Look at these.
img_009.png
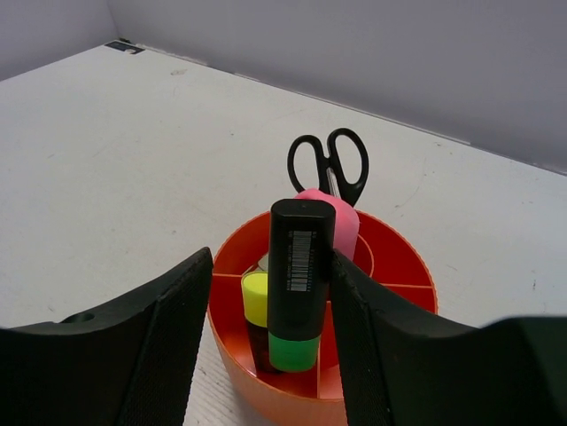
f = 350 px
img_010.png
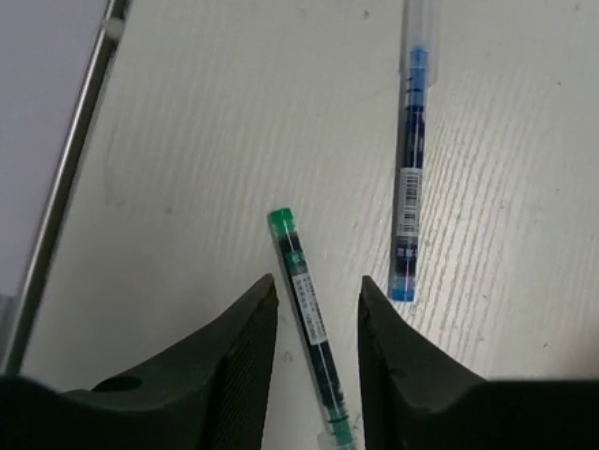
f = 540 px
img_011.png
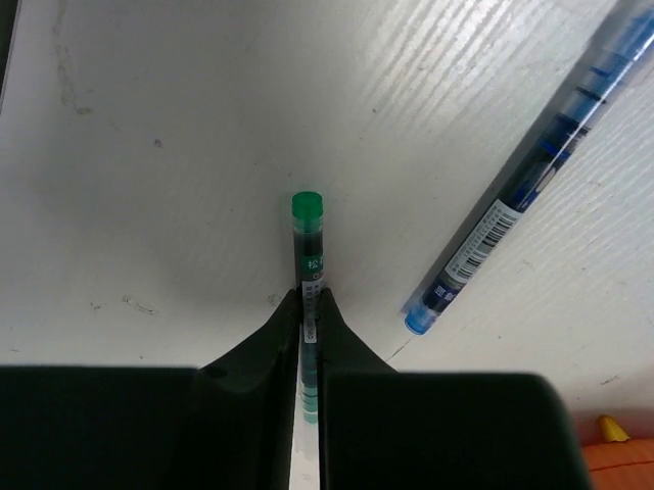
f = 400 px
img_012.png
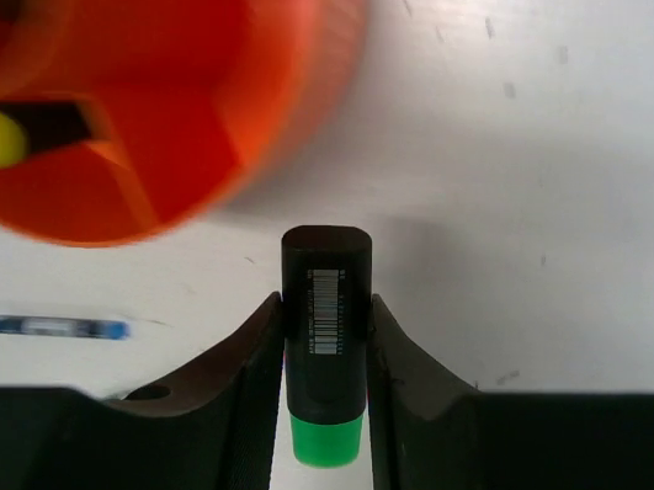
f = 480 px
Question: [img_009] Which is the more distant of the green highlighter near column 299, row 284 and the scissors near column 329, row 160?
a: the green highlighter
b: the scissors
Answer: b

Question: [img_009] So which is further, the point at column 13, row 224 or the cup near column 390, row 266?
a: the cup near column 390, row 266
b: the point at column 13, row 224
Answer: b

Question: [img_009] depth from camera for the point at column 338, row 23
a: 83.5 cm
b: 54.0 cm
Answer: b

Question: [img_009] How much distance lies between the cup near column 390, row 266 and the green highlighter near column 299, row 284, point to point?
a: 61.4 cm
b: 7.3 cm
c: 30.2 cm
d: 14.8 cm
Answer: d

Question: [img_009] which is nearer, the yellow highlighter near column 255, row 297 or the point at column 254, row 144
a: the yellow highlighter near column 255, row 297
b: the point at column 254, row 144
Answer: a

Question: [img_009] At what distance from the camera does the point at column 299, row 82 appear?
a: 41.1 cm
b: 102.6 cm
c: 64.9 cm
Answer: c

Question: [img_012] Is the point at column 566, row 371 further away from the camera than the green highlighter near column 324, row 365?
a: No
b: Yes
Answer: b

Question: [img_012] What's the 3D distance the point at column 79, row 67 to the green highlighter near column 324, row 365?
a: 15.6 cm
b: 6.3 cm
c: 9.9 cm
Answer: c

